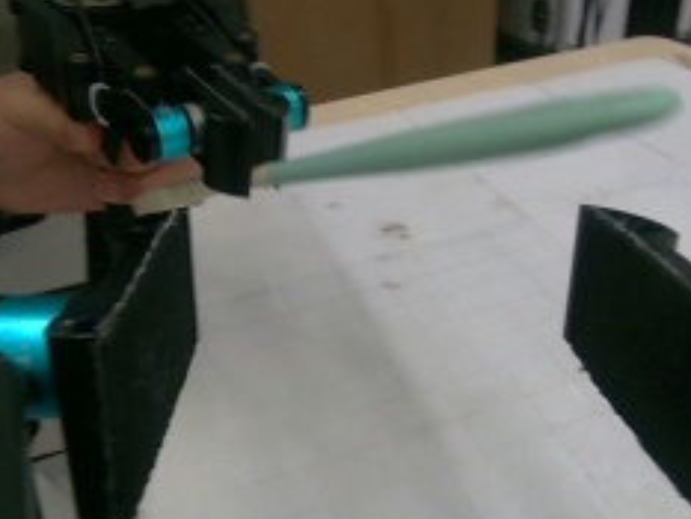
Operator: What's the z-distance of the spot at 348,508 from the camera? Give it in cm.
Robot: 25.0 cm
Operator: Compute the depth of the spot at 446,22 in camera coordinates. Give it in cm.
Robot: 209.8 cm
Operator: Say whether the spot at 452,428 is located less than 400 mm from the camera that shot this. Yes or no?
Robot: Yes
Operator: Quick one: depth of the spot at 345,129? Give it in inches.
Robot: 21.7 in
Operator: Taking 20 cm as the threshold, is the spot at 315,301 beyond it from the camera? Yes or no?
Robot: Yes
